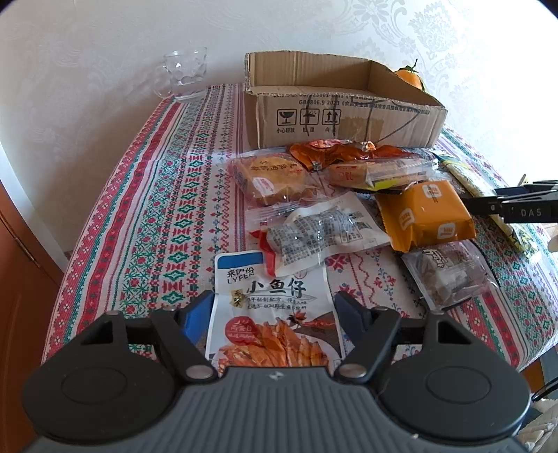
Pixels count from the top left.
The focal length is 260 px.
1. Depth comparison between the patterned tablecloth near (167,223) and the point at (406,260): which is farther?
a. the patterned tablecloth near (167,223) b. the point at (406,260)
a
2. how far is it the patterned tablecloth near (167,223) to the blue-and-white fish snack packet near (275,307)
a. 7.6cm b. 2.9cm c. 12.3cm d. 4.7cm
c
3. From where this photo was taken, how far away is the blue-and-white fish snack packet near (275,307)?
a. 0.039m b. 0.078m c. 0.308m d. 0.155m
d
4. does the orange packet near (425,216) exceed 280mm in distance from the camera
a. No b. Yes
a
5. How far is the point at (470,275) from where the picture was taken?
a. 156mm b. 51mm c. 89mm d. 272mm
a
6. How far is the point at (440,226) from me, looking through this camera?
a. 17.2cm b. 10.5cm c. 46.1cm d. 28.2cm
a
